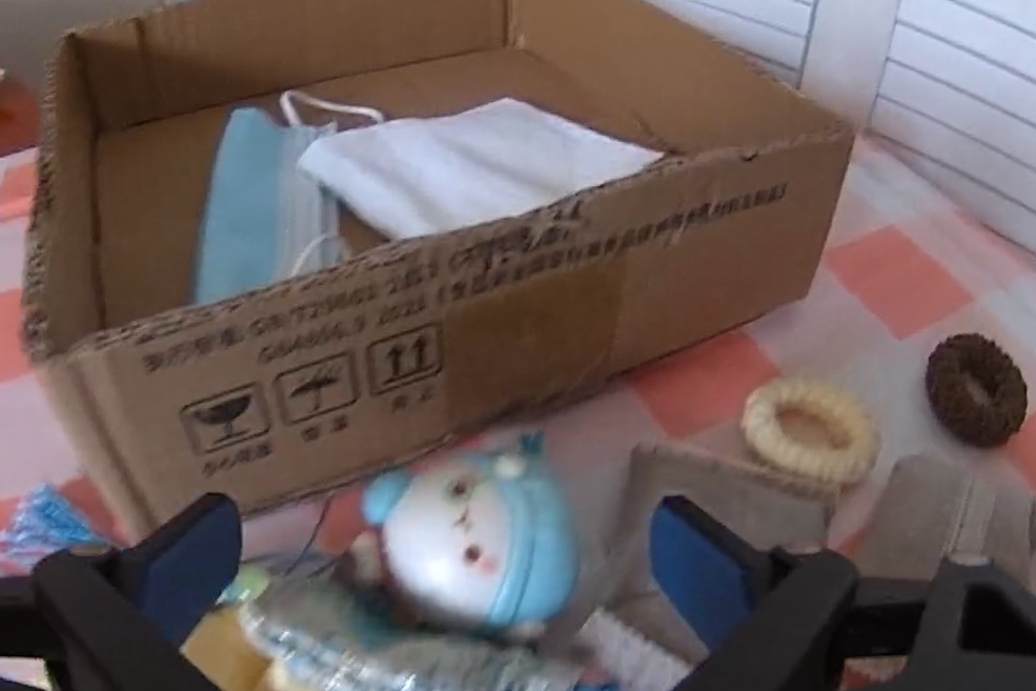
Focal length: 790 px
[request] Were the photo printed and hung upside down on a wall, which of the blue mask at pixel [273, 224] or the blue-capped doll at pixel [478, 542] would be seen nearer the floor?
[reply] The blue mask
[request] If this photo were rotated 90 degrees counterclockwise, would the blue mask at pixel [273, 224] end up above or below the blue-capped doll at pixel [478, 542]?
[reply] Below
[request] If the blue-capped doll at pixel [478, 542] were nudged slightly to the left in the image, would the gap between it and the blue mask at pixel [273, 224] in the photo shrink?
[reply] Yes
